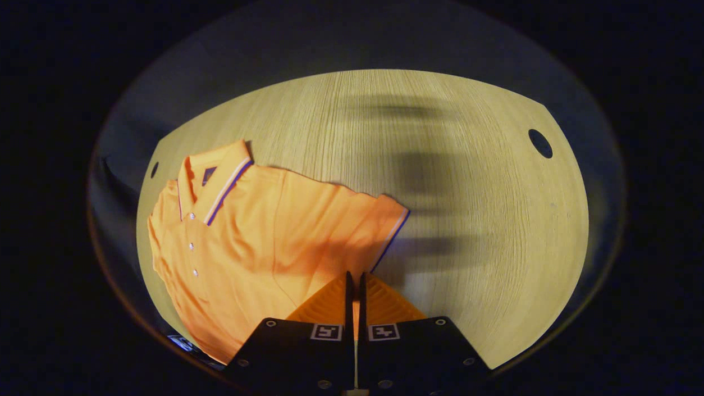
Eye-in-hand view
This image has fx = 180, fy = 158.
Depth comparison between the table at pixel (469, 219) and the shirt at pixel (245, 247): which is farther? The shirt, I'd say.
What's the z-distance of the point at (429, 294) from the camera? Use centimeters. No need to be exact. I'd estimate 12 centimeters.
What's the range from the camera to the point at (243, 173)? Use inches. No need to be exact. Depth: 7 inches.
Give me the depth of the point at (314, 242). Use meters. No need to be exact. Looks like 0.15 meters.
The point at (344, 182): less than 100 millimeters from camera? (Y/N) N
